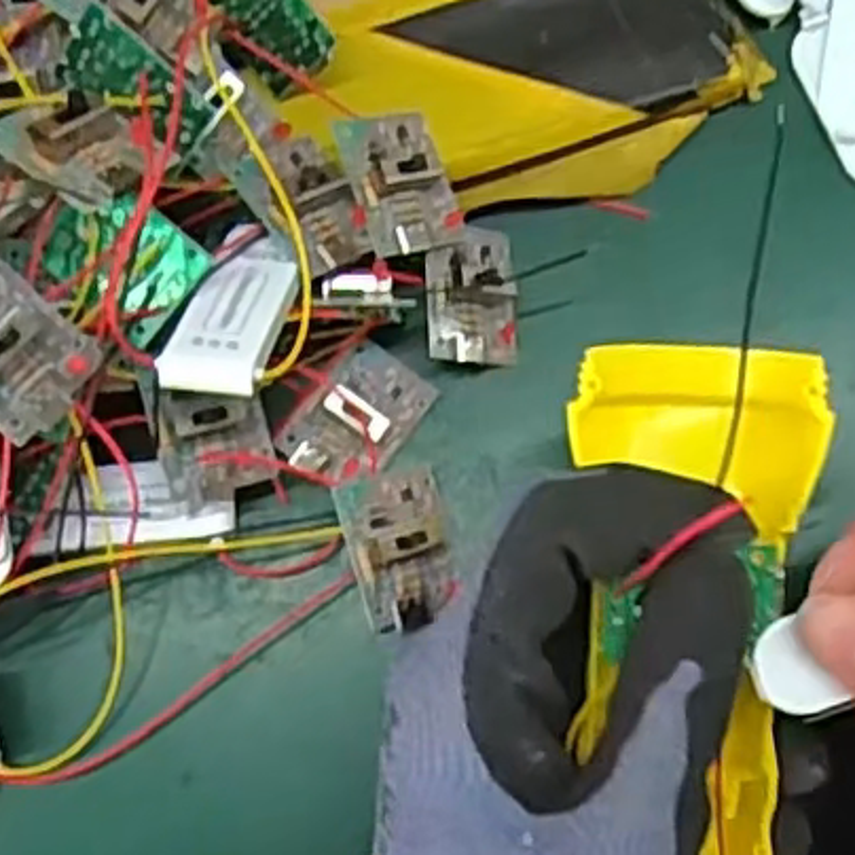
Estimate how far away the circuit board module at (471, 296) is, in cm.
30.8
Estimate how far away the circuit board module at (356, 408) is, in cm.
30.4
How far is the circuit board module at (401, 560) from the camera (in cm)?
30.0
